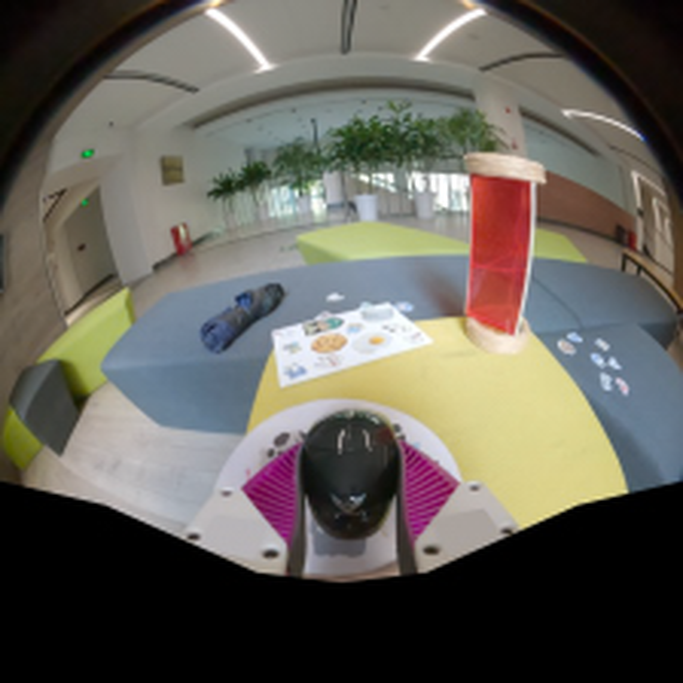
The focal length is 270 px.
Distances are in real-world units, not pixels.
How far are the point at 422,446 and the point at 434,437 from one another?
0.015 metres

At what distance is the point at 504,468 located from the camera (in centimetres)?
18.7

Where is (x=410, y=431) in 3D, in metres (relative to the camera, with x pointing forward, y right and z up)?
(0.239, 0.065, -0.086)

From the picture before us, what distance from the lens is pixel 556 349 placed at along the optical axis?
36.3 centimetres

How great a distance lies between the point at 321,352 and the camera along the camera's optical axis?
367 mm

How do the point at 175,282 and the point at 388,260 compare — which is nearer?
the point at 388,260

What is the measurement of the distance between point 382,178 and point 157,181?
4.191m

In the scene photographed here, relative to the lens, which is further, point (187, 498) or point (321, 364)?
point (187, 498)

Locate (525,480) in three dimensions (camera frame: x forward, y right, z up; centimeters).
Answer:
(16.9, 16.5, -12.5)

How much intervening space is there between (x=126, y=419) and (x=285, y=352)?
1.044 meters

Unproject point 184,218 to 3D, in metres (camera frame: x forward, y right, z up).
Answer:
(4.267, -3.182, 2.481)

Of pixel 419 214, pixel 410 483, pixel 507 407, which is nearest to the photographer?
pixel 410 483

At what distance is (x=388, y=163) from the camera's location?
324.1cm

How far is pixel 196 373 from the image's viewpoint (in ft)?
1.708

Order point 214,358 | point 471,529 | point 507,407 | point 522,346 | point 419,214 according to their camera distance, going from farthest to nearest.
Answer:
point 419,214, point 214,358, point 522,346, point 507,407, point 471,529

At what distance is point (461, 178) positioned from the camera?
3857 mm

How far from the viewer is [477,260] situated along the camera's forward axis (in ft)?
0.985

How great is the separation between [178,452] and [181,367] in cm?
42.5

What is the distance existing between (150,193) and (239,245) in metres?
2.204

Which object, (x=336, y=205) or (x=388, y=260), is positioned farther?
(x=336, y=205)

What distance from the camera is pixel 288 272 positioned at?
0.808m

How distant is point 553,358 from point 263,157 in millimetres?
7246

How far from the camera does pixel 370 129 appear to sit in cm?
278.9
